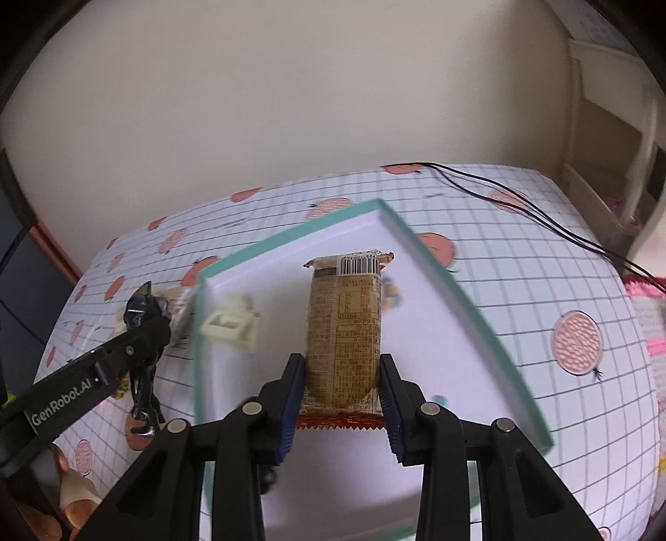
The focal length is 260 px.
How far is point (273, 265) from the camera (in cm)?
28.8
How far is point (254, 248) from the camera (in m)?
0.278
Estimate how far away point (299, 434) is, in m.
0.168
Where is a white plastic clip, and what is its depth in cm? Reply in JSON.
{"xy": [229, 327], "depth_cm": 21.3}
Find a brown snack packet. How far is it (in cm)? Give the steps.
Position in the image: (344, 325)
Edges: (306, 331), (381, 331)
Span in pixels = 381 - 306 = 75 px
Real span ≈ 3.6 cm
Depth = focal length * real span / span in pixels = 260 * 3.6 / 75 = 12.5 cm
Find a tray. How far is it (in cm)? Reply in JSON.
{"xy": [437, 271], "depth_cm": 20.8}
